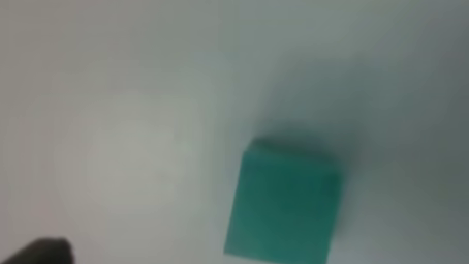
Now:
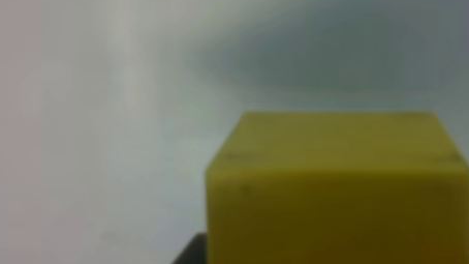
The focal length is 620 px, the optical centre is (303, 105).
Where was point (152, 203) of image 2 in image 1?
out of view
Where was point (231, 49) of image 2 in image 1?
out of view
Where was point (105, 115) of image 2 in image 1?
out of view
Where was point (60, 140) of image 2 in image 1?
out of view
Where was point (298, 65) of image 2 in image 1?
out of view
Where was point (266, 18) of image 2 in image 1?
out of view
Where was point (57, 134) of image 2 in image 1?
out of view
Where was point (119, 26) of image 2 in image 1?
out of view
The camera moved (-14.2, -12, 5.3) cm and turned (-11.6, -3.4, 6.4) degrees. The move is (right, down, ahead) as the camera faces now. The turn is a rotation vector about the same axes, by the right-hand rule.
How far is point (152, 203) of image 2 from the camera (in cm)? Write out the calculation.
Match in image 1: out of view, so can't triangulate
Depth by eye ≈ 21.1 cm
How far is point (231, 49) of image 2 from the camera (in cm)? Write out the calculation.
Match in image 1: out of view, so can't triangulate
Depth by eye ≈ 19.8 cm
